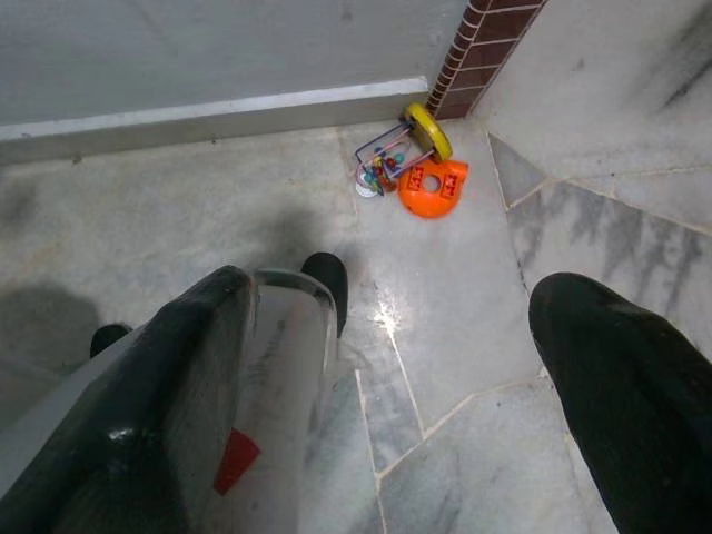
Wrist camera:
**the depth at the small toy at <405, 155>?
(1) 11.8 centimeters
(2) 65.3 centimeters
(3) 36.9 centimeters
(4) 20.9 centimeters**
(2) 65.3 centimeters

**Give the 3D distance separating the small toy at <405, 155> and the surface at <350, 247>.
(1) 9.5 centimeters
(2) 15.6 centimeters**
(2) 15.6 centimeters

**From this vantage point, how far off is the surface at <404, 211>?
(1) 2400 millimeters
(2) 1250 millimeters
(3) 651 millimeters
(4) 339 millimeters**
(3) 651 millimeters

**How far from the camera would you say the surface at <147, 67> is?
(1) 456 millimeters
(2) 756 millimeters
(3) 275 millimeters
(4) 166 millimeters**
(1) 456 millimeters

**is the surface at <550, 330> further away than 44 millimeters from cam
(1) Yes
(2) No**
(1) Yes

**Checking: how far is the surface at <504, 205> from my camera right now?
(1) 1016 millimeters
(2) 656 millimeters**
(2) 656 millimeters

